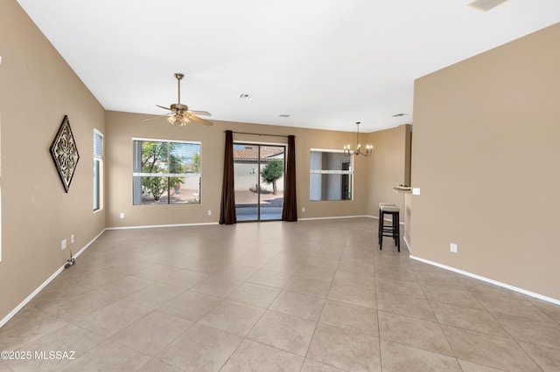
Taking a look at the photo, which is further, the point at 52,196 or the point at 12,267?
the point at 52,196

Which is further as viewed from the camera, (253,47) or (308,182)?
(308,182)

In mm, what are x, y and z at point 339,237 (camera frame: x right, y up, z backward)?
(1296, -1107, -5766)

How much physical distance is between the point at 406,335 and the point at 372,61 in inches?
126

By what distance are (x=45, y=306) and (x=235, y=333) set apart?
195 centimetres

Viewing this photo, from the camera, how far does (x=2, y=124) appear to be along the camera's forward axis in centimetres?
221

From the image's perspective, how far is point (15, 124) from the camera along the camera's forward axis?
7.89ft

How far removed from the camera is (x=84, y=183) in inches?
177

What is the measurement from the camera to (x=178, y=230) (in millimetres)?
6242

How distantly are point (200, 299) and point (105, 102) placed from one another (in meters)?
4.94

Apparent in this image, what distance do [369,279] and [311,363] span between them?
1.79 m

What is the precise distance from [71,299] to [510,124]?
5.15m

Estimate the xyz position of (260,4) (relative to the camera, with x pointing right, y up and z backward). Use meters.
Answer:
(-0.18, 1.65, -2.43)

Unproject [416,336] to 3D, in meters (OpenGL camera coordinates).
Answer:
(1.10, -1.21, -2.14)

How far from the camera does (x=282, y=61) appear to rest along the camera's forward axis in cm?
357

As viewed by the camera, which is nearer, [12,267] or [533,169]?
[12,267]

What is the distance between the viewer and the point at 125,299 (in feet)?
8.93

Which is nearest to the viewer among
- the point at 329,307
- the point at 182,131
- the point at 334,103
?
the point at 329,307

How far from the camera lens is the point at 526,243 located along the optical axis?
116 inches

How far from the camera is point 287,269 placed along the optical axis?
371 cm

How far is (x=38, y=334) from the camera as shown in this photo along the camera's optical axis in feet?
6.92

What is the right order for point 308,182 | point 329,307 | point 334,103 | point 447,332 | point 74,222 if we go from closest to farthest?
1. point 447,332
2. point 329,307
3. point 74,222
4. point 334,103
5. point 308,182

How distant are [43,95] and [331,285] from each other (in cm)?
391
